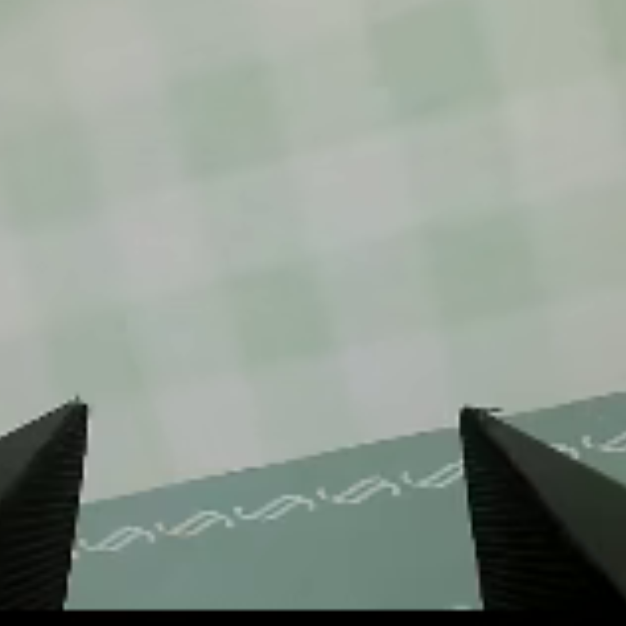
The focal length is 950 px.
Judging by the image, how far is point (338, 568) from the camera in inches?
15.41

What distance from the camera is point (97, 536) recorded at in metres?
0.403

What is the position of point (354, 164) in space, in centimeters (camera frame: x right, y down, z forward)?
(1.6, -5.6, 35.9)

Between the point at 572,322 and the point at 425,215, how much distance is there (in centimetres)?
6.8

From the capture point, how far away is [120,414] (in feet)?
1.279

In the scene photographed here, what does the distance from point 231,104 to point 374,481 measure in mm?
158

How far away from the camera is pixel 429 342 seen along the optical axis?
368mm

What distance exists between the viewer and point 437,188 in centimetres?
35.7

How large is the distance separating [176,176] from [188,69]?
0.041m

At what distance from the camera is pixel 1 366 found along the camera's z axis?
39.3 centimetres

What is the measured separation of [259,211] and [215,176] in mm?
22

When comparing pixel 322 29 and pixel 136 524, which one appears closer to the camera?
pixel 322 29

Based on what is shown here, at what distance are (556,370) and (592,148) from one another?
0.084 meters

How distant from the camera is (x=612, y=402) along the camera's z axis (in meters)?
0.364

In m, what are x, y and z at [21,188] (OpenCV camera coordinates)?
(-0.117, -0.050, 0.377)

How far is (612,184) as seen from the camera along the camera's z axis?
0.348 metres

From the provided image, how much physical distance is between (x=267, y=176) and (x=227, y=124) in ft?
0.081

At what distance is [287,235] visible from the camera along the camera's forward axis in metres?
0.367

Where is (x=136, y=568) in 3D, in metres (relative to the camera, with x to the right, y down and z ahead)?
(-0.075, 0.108, 0.403)
